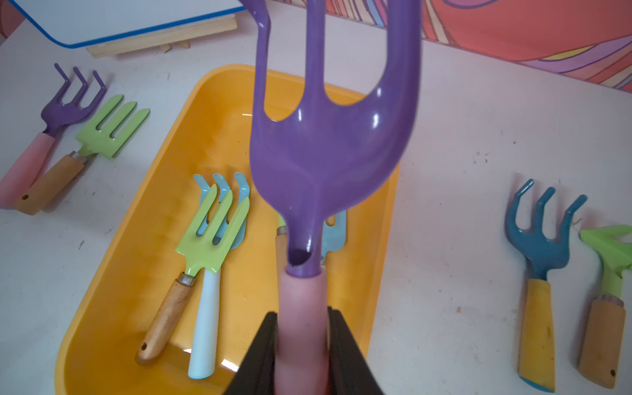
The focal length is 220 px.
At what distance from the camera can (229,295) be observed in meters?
0.259

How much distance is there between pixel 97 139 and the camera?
31.2 cm

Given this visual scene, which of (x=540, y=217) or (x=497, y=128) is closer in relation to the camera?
(x=540, y=217)

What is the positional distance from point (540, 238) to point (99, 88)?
2.147 feet

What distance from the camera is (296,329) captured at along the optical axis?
74 millimetres

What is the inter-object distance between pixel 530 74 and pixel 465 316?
390mm

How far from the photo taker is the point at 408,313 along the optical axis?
0.257 m

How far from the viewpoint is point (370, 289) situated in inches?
8.01

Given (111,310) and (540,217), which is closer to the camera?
(111,310)

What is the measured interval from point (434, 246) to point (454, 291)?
0.171 ft

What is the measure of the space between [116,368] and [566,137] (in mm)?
636

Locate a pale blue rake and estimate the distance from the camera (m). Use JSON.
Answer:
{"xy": [222, 185], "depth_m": 0.289}

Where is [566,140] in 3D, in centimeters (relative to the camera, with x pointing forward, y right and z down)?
(33.3, 39.3, -8.0)

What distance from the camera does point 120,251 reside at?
0.734ft

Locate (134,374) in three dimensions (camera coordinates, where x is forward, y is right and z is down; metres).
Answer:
(0.216, -0.168, 0.162)

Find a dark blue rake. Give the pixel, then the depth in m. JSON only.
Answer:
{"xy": [540, 239], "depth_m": 0.277}

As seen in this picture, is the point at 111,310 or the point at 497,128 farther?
the point at 497,128

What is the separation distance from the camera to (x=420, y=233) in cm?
28.5

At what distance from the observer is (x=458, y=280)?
26.9cm

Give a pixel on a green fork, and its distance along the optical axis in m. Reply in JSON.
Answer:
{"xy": [212, 235], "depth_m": 0.268}

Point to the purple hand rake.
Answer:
(328, 154)
